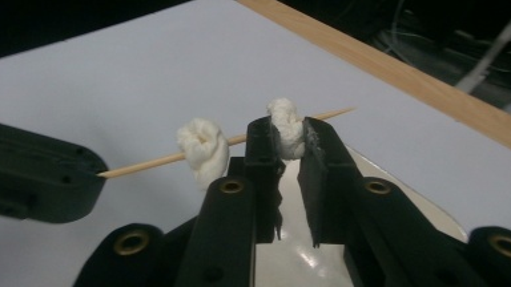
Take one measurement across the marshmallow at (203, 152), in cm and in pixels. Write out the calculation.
Real size ~ 1.3 cm
Opposite edges: (188, 160), (227, 140)
Size in the image = sqrt((227 - 188)**2 + (160 - 140)**2) = 44 px
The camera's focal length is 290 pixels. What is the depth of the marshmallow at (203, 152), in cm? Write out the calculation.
Depth = focal length * real size / size in the image = 290 * 1.3 / 44 = 8.6 cm
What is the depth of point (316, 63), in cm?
36.8
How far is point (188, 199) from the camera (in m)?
0.225
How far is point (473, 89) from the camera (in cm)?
143.9
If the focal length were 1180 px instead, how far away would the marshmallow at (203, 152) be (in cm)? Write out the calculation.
Depth = focal length * real size / size in the image = 1180 * 1.3 / 44 = 34.9 cm
